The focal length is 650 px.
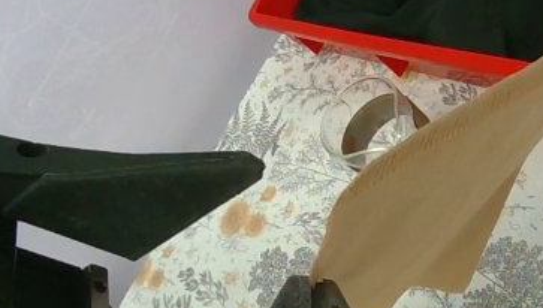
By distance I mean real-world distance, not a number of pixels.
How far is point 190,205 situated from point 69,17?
0.596m

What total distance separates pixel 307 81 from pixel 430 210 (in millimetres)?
619

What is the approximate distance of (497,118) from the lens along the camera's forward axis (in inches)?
6.78

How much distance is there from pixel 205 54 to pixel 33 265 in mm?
660

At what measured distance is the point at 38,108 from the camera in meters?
0.787

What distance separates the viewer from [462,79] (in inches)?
23.75

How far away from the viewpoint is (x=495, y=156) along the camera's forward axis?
182 mm

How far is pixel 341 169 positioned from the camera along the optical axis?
0.678 m

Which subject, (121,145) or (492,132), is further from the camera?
(121,145)

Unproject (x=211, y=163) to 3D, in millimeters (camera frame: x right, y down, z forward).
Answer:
(-21, 4, 234)

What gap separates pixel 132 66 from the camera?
2.737ft

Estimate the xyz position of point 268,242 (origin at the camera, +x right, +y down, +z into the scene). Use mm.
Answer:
(-2, 98, 705)

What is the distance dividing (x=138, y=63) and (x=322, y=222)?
0.335 meters

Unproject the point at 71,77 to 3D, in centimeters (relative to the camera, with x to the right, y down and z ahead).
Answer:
(-23.7, -9.0, 79.9)

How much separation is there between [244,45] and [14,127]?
1.045 ft

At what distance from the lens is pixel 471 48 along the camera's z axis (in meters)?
0.562

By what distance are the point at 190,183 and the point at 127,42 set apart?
622 mm

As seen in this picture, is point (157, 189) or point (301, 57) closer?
point (157, 189)

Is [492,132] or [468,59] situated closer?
[492,132]

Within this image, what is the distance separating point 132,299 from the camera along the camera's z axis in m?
0.835

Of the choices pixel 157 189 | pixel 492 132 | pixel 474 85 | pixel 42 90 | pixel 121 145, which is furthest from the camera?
pixel 121 145

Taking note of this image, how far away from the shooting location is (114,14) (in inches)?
31.73

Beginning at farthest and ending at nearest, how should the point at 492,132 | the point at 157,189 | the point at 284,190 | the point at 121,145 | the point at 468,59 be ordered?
the point at 121,145 > the point at 284,190 > the point at 468,59 > the point at 157,189 > the point at 492,132
